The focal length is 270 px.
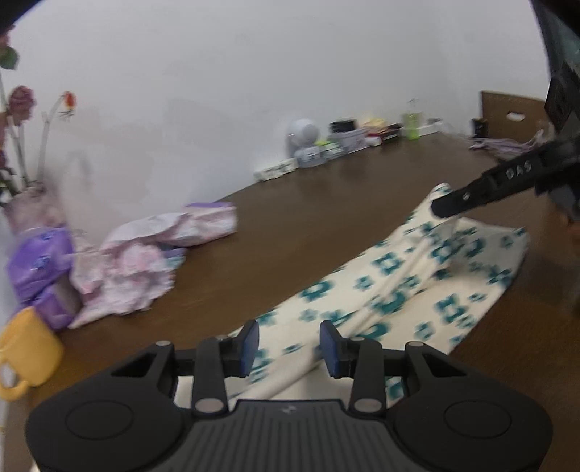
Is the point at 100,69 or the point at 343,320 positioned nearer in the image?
the point at 343,320

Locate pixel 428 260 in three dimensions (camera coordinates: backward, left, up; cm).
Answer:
(-23.4, -13.2, 0.3)

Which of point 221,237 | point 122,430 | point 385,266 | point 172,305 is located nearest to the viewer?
point 122,430

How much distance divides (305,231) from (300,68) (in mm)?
576

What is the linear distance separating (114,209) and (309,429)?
654mm

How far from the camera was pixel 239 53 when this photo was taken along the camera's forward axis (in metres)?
0.533

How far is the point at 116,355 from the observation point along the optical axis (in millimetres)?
257

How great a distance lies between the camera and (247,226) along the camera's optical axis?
18.15 inches

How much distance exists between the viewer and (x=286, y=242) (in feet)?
1.234

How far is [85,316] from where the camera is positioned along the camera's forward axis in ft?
1.061

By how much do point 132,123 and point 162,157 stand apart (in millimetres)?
116

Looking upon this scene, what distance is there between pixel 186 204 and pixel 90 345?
0.428m

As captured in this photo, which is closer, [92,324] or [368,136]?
[92,324]

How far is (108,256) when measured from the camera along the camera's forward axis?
1.056 feet

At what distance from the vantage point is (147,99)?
1.554ft

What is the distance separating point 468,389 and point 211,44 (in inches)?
30.10

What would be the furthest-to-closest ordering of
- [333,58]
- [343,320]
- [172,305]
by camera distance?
[333,58], [172,305], [343,320]

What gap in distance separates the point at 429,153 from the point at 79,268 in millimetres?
811

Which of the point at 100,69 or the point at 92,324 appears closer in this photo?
the point at 92,324

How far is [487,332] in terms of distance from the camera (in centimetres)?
17.1

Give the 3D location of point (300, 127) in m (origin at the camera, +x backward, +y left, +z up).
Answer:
(-0.643, -0.027, 0.356)

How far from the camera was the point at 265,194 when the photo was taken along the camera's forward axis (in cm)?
59.1

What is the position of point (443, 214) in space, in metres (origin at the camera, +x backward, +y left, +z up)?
(-0.199, -0.129, 0.041)
